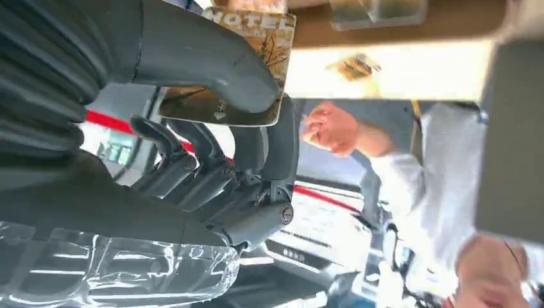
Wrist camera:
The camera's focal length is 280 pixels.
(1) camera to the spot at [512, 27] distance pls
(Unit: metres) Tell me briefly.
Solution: The camera is 0.240m from the spot at [512, 27].
